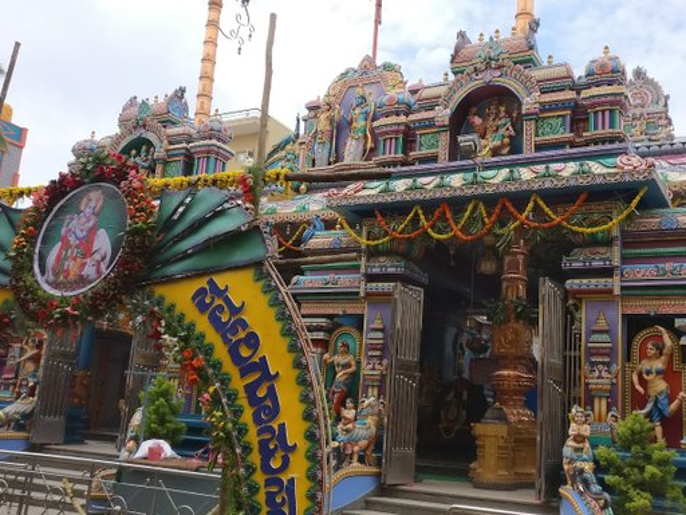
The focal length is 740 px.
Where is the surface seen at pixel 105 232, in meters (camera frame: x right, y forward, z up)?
(-1.97, 6.18, 0.21)

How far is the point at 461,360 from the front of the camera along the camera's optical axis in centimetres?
1589

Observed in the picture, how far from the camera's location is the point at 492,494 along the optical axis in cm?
912

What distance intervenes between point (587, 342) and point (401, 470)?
2.96 meters

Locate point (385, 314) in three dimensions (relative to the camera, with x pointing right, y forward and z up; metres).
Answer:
(0.64, 11.26, -0.87)

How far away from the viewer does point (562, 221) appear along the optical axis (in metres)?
9.96

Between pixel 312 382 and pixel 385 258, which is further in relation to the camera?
pixel 385 258

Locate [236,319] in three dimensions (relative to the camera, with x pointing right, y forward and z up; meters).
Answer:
(-0.78, 5.48, -0.46)

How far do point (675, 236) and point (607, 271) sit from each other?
39.2 inches

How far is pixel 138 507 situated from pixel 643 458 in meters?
5.43

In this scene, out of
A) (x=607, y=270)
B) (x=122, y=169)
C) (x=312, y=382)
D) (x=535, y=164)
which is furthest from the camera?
(x=535, y=164)

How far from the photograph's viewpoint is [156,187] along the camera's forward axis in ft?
21.8

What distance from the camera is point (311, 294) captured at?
1220 cm

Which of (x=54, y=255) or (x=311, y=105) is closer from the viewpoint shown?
(x=54, y=255)

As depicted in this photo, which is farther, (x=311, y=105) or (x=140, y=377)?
(x=311, y=105)

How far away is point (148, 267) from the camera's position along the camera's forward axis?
593 cm

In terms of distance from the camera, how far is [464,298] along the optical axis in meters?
15.1

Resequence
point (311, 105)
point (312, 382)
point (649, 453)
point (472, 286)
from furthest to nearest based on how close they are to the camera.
point (311, 105) > point (472, 286) > point (649, 453) > point (312, 382)

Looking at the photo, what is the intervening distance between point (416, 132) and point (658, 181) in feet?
18.8

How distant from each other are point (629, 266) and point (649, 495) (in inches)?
124

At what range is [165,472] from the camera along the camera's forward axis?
708cm

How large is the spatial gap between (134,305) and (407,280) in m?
6.19

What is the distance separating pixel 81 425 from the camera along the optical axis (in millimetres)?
15594
